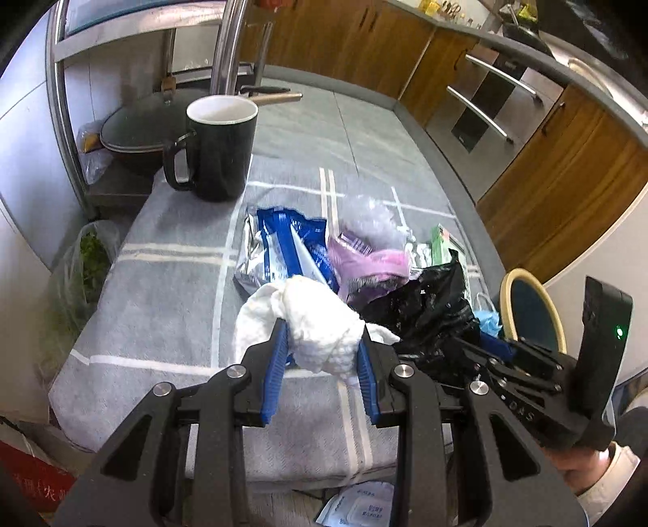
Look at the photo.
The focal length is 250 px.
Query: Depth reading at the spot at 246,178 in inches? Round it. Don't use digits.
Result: thirteen inches
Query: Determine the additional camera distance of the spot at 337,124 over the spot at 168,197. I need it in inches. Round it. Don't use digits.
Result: thirty inches
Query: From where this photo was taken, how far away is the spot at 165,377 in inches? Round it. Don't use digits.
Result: seven inches
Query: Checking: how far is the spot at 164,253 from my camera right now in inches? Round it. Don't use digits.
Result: nine inches
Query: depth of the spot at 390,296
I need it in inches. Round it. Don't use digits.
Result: eight inches
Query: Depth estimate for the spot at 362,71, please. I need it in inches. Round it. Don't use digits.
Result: forty-eight inches
